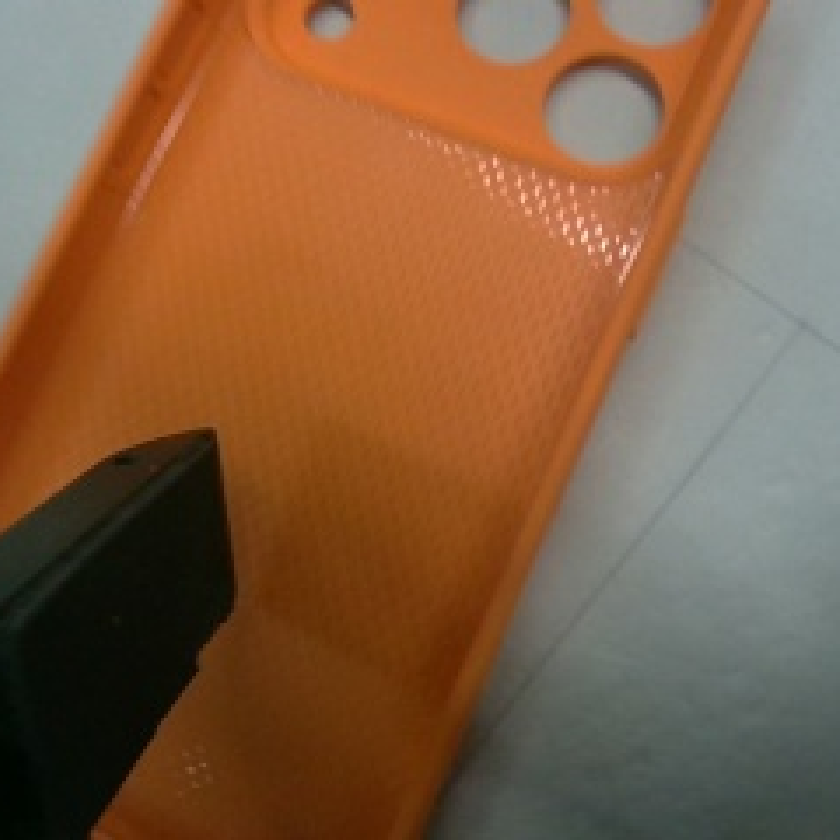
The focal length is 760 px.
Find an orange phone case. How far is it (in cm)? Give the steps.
Location: (348, 386)
Edge pixels: (42, 256), (565, 476)
Size in pixels = sqrt((565 - 42)**2 + (476 - 256)**2) = 567 px
Actual size ~ 8.0 cm
Distance = focal length * actual size / size in pixels = 760 * 8.0 / 567 = 10.7 cm
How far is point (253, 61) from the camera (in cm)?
11.5
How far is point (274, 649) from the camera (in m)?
0.10
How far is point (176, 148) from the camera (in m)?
0.11
